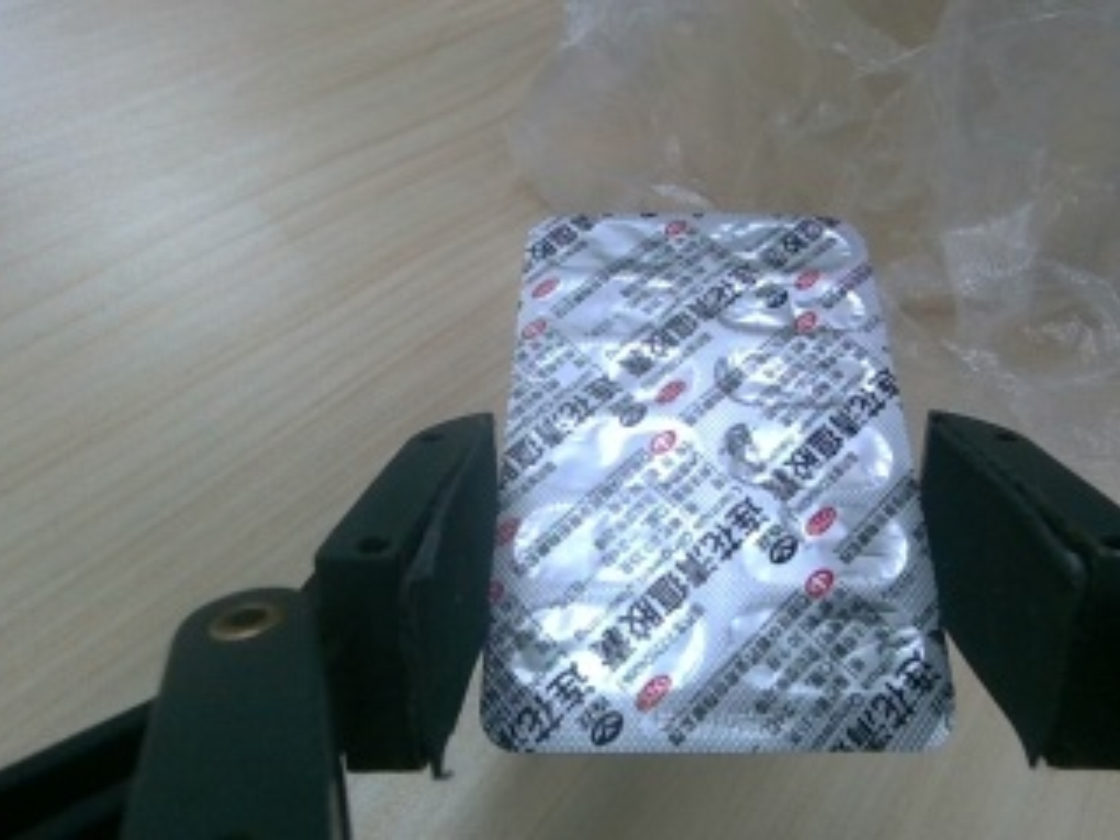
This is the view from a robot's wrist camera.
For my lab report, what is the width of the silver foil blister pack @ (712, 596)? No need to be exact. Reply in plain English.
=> The width of the silver foil blister pack @ (712, 596) is 5 centimetres.
